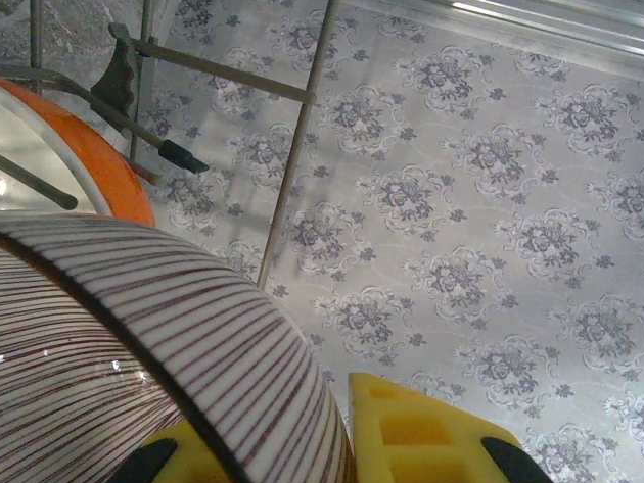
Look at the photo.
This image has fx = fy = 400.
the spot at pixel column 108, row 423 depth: 12 cm
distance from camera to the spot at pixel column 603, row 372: 33 cm
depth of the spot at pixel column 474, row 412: 34 cm
